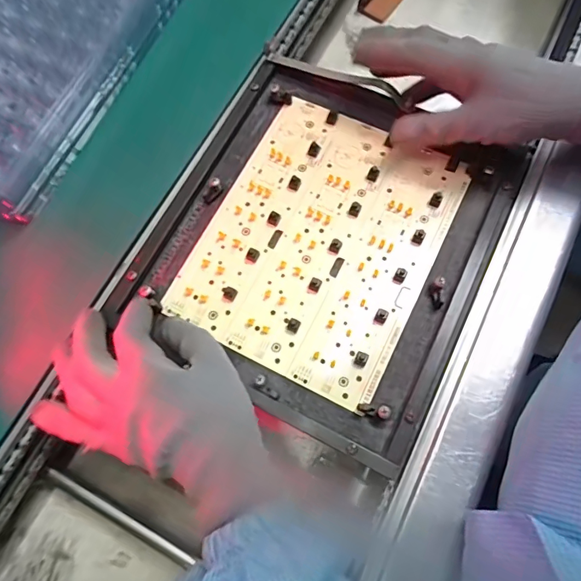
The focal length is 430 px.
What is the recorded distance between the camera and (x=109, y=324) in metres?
0.31

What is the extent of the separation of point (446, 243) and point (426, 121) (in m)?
0.09

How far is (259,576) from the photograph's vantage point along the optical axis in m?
0.21

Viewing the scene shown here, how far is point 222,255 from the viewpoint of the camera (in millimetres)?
334

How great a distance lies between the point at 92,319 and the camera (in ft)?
0.99

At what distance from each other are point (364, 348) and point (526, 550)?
146 mm

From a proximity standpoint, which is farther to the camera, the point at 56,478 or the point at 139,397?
the point at 56,478

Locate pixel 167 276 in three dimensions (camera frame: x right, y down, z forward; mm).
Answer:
(-95, -11, 333)

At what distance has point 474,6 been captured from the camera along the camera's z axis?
54.0 cm

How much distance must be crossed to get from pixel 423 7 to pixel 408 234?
36.8cm

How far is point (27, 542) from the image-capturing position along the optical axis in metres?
0.37

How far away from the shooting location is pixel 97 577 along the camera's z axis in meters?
0.36

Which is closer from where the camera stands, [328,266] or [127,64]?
[328,266]

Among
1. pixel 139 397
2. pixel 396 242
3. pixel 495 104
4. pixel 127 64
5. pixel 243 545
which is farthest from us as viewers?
pixel 127 64

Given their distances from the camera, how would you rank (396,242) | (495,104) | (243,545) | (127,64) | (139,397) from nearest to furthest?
(243,545)
(139,397)
(495,104)
(396,242)
(127,64)

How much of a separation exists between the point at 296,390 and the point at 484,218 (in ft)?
0.64

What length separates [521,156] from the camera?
13.84 inches

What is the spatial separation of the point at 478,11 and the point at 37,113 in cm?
52.9

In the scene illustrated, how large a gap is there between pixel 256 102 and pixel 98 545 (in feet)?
1.33

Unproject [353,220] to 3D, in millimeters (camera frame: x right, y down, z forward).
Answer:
(50, -55, 340)

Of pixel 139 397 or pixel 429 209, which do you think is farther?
pixel 429 209

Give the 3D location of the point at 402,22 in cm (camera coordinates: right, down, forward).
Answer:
(13.7, -32.8, 53.0)

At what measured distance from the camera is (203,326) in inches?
12.50
